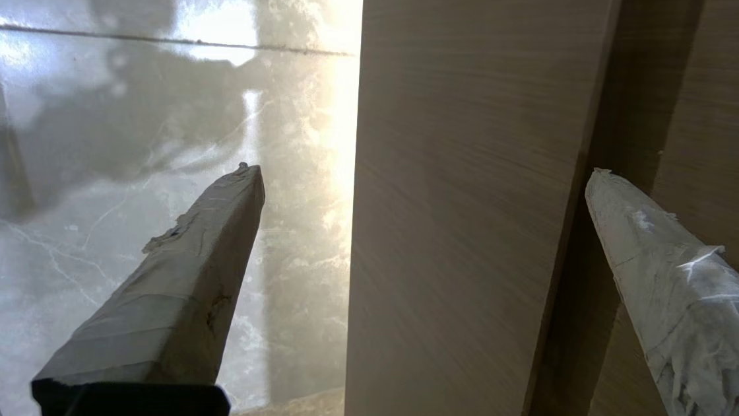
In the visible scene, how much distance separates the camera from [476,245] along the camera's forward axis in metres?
0.24

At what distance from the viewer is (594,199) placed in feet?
0.39

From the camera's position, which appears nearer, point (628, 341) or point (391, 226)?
point (628, 341)

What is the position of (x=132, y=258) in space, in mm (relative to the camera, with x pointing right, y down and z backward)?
(-317, 68, -587)

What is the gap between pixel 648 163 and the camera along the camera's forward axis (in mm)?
141

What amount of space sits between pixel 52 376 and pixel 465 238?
210mm

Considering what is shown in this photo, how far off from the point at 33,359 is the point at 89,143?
0.998 ft

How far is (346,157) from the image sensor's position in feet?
2.13

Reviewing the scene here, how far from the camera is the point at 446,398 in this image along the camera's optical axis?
281mm

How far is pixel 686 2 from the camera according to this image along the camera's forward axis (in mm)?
126

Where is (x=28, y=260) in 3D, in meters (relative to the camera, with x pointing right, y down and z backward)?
(-0.420, 0.065, -0.546)

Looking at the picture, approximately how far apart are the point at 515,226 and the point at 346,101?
0.45 metres

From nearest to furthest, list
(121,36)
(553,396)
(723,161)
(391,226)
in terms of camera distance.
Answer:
(723,161)
(553,396)
(391,226)
(121,36)

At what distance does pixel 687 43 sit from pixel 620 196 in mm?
62

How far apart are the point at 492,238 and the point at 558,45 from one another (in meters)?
0.10

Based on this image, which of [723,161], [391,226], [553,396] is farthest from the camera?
[391,226]

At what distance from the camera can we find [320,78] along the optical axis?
23.32 inches

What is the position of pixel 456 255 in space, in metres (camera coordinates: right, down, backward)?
(0.053, 0.029, -0.257)

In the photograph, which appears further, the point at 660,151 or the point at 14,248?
the point at 14,248

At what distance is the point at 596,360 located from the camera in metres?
0.17

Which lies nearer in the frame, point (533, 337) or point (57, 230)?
point (533, 337)

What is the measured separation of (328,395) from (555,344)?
644mm

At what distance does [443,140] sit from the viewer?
10.39 inches
